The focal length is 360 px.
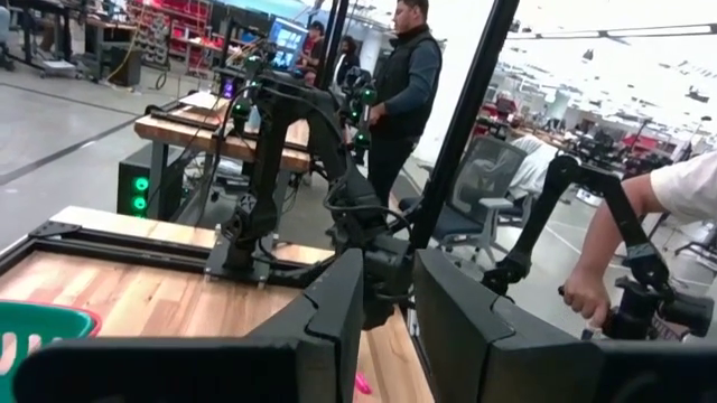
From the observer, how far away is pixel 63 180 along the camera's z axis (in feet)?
8.720

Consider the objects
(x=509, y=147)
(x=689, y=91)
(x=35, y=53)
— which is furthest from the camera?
(x=35, y=53)

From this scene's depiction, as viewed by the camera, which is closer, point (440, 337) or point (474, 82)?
point (440, 337)

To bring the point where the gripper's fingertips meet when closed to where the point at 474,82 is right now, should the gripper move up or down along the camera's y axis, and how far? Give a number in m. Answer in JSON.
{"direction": "up", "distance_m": 0.239}

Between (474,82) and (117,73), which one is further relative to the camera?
(117,73)

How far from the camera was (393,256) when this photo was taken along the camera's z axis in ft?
1.888

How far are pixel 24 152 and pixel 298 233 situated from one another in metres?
2.336

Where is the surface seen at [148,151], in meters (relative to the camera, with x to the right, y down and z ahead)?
(-1.339, -0.334, 2.272)

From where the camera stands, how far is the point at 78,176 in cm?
279.5

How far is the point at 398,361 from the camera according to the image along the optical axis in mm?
660

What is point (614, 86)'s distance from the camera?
4.436m

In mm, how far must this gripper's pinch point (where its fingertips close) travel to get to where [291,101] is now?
566

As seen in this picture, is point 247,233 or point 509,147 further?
point 509,147

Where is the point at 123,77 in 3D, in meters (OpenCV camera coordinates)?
(-3.462, -1.854, 5.245)

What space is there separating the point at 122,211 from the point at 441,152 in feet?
6.825

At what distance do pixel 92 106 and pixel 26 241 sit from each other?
471.9 centimetres

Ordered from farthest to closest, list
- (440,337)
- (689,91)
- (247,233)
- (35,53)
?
1. (35,53)
2. (689,91)
3. (247,233)
4. (440,337)

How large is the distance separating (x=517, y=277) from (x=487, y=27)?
0.531 m

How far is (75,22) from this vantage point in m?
4.978

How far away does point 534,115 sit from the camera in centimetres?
492.5

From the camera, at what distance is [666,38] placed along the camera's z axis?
4032 millimetres

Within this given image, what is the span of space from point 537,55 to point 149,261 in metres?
5.255

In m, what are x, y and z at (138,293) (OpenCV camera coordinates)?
(-0.393, 0.157, 0.635)

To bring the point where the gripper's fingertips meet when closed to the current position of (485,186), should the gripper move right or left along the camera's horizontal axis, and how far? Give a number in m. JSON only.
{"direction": "right", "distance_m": 0.947}

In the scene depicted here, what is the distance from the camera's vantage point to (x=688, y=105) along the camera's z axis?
162.01 inches

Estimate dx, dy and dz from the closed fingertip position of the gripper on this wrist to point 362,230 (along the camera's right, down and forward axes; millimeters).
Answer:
(-8, 23, 490)

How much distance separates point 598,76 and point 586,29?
1.933 ft
